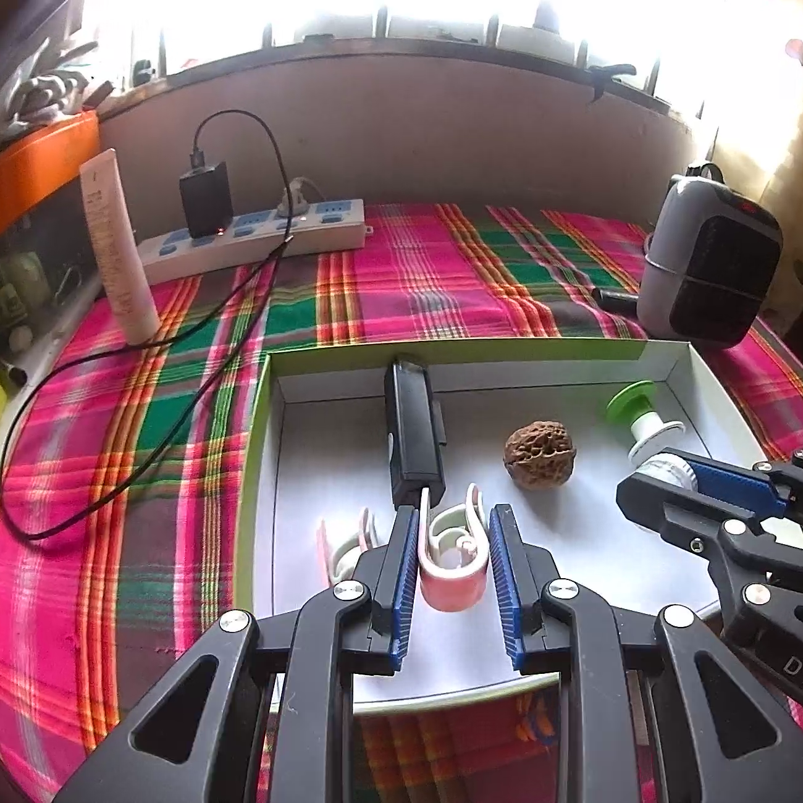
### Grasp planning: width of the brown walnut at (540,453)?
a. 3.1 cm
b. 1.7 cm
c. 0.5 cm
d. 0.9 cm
a

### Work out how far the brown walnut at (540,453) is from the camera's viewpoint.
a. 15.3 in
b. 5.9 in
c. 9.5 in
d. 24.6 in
b

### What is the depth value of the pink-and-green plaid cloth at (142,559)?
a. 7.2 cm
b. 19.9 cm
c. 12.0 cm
c

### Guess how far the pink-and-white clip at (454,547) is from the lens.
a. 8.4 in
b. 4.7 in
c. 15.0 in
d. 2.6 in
b

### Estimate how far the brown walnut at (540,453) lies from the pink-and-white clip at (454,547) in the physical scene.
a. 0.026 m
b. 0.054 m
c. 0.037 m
b

